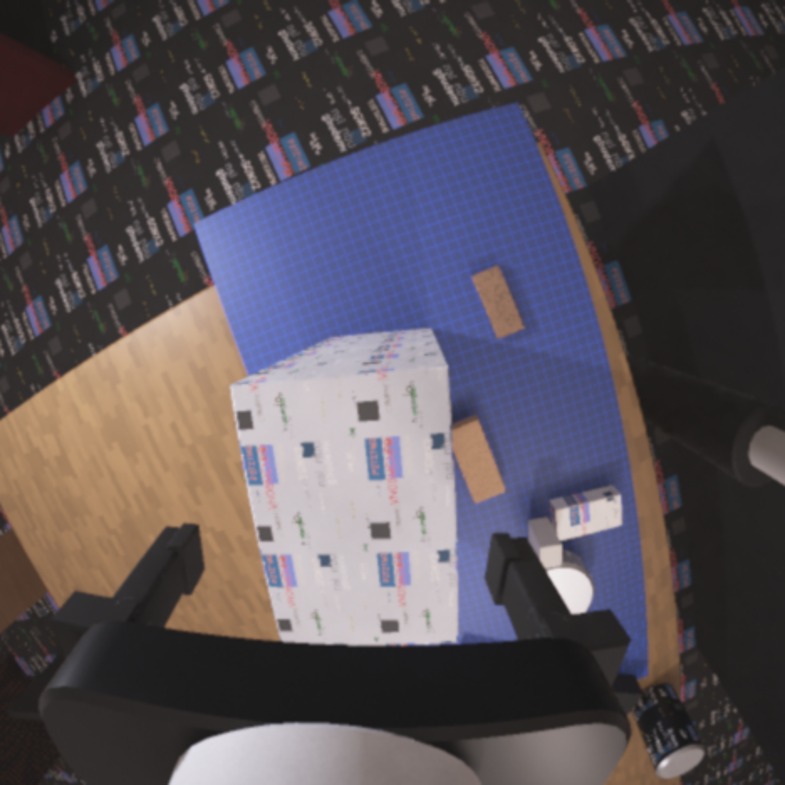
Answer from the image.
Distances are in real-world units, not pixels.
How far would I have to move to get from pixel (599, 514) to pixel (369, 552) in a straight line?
0.302 m
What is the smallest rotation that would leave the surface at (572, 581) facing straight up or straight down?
0°
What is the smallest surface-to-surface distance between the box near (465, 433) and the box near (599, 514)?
0.051 m
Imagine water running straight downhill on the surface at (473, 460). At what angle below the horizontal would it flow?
0°
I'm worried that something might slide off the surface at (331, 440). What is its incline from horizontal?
0°
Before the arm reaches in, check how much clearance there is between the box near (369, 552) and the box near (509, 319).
0.050 m
